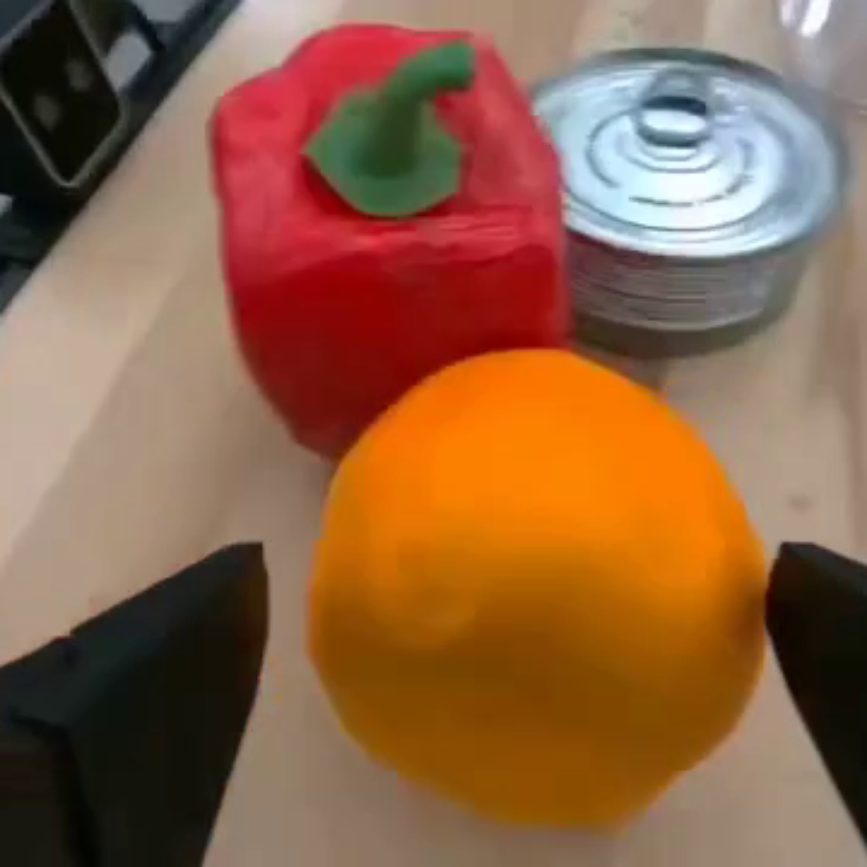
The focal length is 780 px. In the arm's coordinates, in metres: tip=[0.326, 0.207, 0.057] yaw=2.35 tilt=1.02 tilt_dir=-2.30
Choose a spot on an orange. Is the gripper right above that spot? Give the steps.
Orange: at (538, 579)
Spot straight below the gripper: (515, 570)
Offset right in the image: about 0.003 m
Offset up in the image: about -0.010 m
Image right, in the arm's axes = (cos(yaw), sin(yaw)) = (cos(2.35), sin(2.35)) = (-0.703, 0.711)
Image up, in the arm's axes = (-sin(yaw), cos(yaw)) = (-0.711, -0.703)
Move = offset right * image right + offset up * image up = 0.003 * (-0.703, 0.711) + (-0.010) * (-0.711, -0.703) = (0.005, 0.009) m
New position = tip + move = (0.326, 0.207) + (0.005, 0.009) = (0.331, 0.216) m
Length of the move = sqrt(0.005^2 + 0.009^2) = 0.010 m
Lined up (within 0.02 m)? 0.010 < 0.02, so yes
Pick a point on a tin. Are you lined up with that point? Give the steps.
Tin: at (689, 179)
Spot straight below the gripper: (515, 570)
Offset right in the image: about 0.049 m
Offset up in the image: about 0.115 m
Image right, in the arm's axes = (cos(yaw), sin(yaw)) = (cos(2.35), sin(2.35)) = (-0.703, 0.711)
Image up, in the arm's axes = (-sin(yaw), cos(yaw)) = (-0.711, -0.703)
Move = offset right * image right + offset up * image up = 0.049 * (-0.703, 0.711) + 0.115 * (-0.711, -0.703) = (-0.116, -0.046) m
New position = tip + move = (0.326, 0.207) + (-0.116, -0.046) = (0.210, 0.161) m
Length of the move = sqrt((-0.116)^2 + (-0.046)^2) = 0.125 m
Lined up (within 0.02 m)? 0.125 >= 0.02, so no
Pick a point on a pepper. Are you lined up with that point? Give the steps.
Pepper: at (384, 229)
Spot straight below the gripper: (515, 570)
Offset right in the image: about -0.018 m
Offset up in the image: about 0.054 m
Image right, in the arm's axes = (cos(yaw), sin(yaw)) = (cos(2.35), sin(2.35)) = (-0.703, 0.711)
Image up, in the arm's axes = (-sin(yaw), cos(yaw)) = (-0.711, -0.703)
Move = offset right * image right + offset up * image up = -0.018 * (-0.703, 0.711) + 0.054 * (-0.711, -0.703) = (-0.026, -0.051) m
New position = tip + move = (0.326, 0.207) + (-0.026, -0.051) = (0.300, 0.156) m
Length of the move = sqrt((-0.026)^2 + (-0.051)^2) = 0.057 m
Lined up (within 0.02 m)? 0.057 >= 0.02, so no
